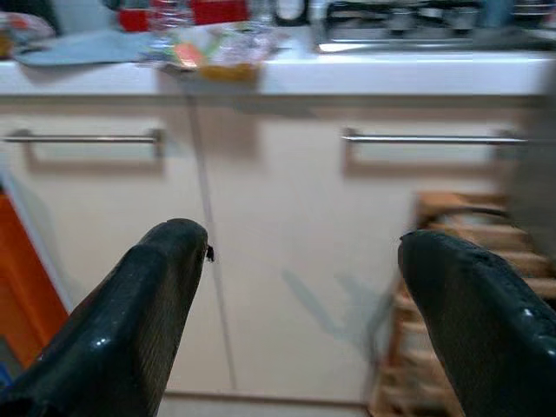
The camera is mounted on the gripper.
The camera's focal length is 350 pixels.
Operator: How far does the cabinet doors at (287, 261) lie from the point of view of this shot?
Robot: Maybe 56.7 centimetres.
Operator: For this image, determine the depth of the point at (36, 204).
Robot: The depth is 56.0 centimetres.
Operator: I need to know: is the point at (103, 75) nearer the camera than the point at (530, 314) is? True or false?
Robot: false
